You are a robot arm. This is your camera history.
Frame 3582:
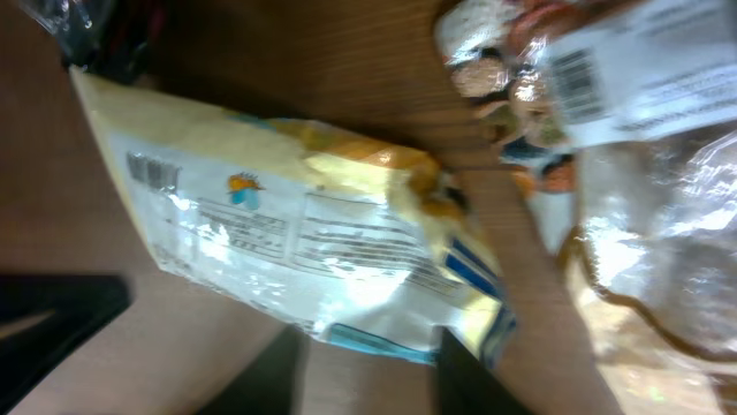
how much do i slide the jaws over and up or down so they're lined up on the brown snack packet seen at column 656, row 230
Adjust 11.0 cm right and 0.5 cm up.
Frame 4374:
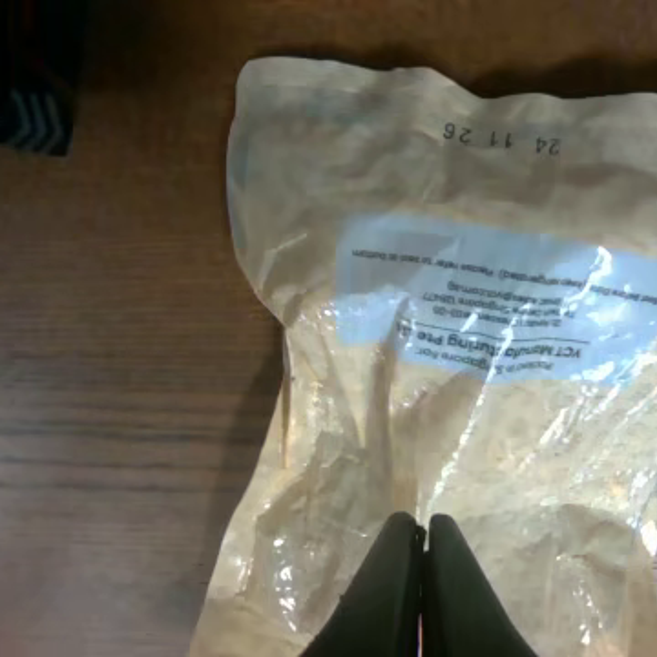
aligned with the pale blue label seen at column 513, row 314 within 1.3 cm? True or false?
False
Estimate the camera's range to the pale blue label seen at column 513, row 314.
I'd estimate 13.8 cm.
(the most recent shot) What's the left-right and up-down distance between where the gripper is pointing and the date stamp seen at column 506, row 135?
Just 2.1 cm right and 5.4 cm up.
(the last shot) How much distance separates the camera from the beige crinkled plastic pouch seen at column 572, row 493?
About 15.9 cm from the camera.
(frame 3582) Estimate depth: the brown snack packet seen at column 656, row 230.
13.9 cm or so.
